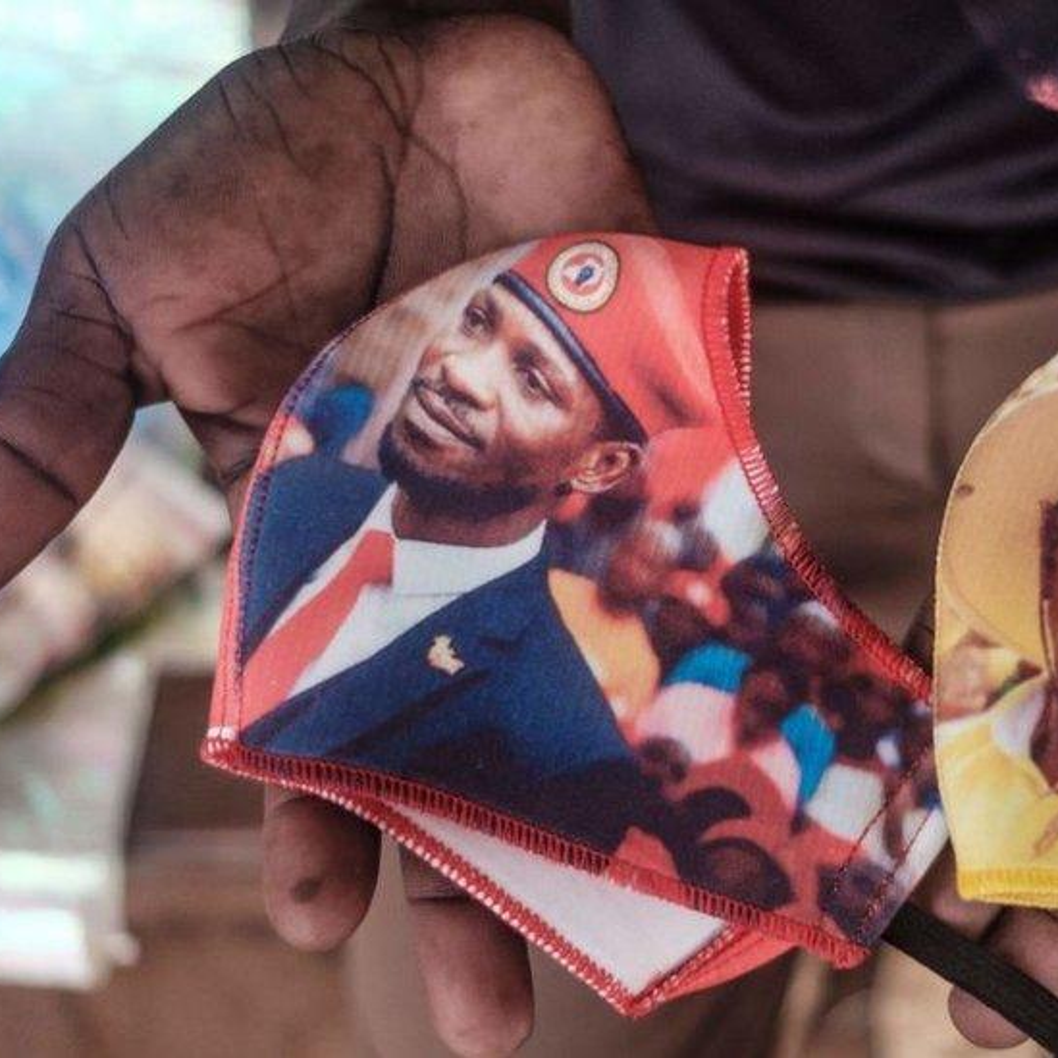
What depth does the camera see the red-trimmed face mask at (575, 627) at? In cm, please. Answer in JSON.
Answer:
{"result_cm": 48.2}
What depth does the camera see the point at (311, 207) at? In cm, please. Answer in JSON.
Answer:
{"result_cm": 49.5}
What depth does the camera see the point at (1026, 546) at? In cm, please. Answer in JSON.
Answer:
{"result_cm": 47.4}
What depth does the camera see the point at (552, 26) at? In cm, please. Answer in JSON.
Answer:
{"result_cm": 52.4}
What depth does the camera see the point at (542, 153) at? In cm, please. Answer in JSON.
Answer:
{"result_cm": 51.5}
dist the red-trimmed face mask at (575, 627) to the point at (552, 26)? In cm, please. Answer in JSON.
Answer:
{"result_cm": 13.4}
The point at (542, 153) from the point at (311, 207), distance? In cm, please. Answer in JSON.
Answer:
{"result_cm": 5.1}
